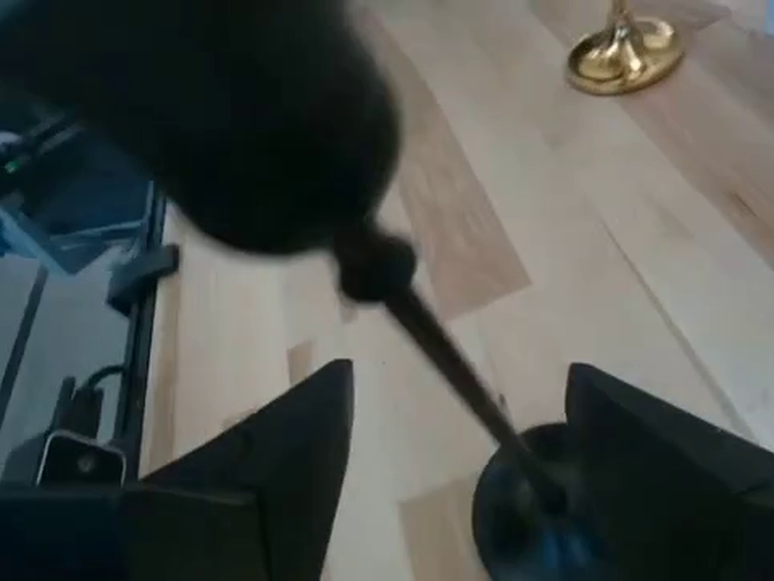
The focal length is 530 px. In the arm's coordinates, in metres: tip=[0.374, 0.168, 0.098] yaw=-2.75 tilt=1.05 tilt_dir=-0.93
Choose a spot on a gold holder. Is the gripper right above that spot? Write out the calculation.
Gold holder: pixel (624, 57)
Going straight down, the gripper lands at: (566, 514)
Error right in the image ≈ 0.076 m
Error up in the image ≈ 0.237 m
Image right, in the arm's axes = (cos(yaw), sin(yaw)) = (cos(-2.75), sin(-2.75)) = (-0.924, -0.382)
Image up, in the arm's axes = (-sin(yaw), cos(yaw)) = (0.382, -0.924)
Move = error right × image right + error up × image up = 0.076 × (-0.924, -0.382) + 0.237 × (0.382, -0.924) = (0.020, -0.248) m
Target = tip + move = (0.374, 0.168) + (0.020, -0.248) = (0.394, -0.080) m
Distance to move = √(0.020² + (-0.248)²) = 0.249 m
Lined up (within 0.02 m)? 0.249 ≥ 0.02, so no
